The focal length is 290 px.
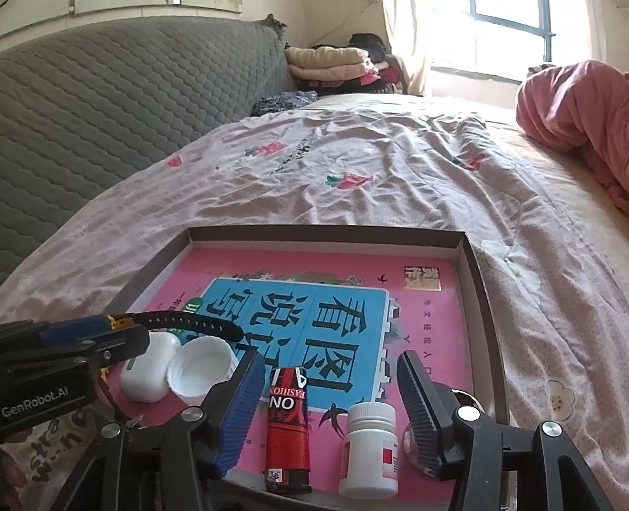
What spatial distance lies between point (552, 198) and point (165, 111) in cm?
107.8

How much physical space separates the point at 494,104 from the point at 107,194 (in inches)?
114.88

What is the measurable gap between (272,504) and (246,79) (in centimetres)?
149.8

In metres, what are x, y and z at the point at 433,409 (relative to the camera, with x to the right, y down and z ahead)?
(0.035, 0.045, 0.073)

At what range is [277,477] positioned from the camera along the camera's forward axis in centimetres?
11.3

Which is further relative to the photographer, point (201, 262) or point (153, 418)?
point (201, 262)

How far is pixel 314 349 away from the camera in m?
0.196

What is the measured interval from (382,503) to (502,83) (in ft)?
10.006

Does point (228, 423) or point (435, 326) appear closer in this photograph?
point (228, 423)

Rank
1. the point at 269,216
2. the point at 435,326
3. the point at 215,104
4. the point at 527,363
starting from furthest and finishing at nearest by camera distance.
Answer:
the point at 215,104, the point at 269,216, the point at 435,326, the point at 527,363

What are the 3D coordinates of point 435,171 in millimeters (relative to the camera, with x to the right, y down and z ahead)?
(201, -146, 453)

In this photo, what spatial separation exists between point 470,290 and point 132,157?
90.2 centimetres

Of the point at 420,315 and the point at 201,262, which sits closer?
the point at 420,315

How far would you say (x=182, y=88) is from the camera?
0.871 metres

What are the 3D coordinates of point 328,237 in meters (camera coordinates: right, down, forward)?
(0.014, -0.018, 0.286)

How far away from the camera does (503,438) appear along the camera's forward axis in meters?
0.058

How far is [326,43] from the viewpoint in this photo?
217.7 cm

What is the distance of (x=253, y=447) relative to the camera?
13.9cm

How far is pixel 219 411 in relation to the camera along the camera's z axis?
0.074 meters

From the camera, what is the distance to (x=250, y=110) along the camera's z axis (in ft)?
4.102

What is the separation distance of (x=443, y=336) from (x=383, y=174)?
31.9 cm

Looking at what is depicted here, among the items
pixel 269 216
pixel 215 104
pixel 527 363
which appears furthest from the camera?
pixel 215 104

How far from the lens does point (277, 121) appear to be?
82.1 cm
